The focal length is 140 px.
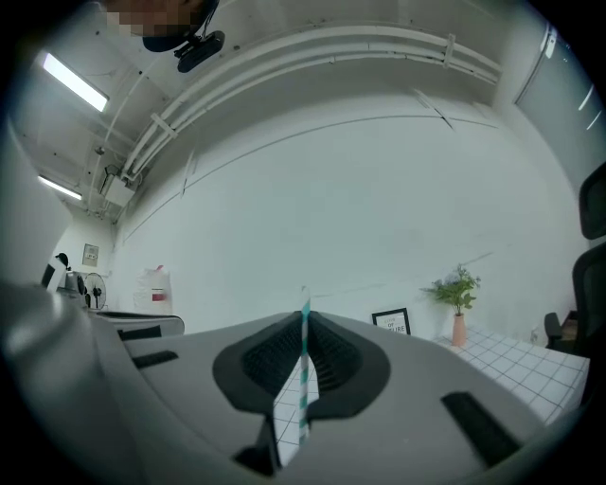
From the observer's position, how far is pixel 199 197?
114.0 cm

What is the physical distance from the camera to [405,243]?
2.047 feet

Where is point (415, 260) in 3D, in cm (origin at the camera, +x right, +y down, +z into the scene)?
(53.3, 9.1, 59.3)

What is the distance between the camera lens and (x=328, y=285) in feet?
2.218

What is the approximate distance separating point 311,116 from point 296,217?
1048 millimetres

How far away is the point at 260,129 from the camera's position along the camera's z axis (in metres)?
1.215

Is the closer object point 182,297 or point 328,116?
point 182,297

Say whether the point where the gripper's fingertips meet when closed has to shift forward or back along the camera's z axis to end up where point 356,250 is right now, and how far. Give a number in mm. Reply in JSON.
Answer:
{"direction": "forward", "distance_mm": 575}

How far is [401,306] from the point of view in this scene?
561mm

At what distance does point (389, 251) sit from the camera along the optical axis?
2.092 feet

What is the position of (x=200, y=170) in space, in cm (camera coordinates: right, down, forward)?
(-122.6, -84.4, 135.0)

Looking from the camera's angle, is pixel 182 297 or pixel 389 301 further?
pixel 182 297

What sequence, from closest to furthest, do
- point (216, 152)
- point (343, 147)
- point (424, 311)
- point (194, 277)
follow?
point (424, 311), point (343, 147), point (194, 277), point (216, 152)

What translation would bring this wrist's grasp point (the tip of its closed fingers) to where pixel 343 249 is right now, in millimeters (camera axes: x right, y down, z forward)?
(197, -16, 593)

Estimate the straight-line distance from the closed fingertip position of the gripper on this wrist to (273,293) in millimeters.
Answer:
689

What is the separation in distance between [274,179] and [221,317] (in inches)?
38.94

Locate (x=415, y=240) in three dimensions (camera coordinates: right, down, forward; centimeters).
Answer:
(54.9, -1.0, 61.4)

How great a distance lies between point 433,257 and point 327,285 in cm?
55.6

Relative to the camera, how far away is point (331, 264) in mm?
697

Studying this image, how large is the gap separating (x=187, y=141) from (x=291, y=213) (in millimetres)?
2529

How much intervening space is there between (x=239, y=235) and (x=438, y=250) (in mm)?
1157

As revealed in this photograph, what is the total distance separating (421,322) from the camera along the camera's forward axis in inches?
20.16

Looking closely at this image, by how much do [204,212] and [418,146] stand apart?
1.721 metres

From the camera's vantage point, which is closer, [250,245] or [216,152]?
[250,245]

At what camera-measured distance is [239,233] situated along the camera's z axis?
0.896m

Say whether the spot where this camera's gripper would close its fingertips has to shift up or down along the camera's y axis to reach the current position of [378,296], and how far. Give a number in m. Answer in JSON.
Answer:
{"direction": "down", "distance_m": 0.198}

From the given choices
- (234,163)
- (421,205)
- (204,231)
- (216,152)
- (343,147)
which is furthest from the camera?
(216,152)
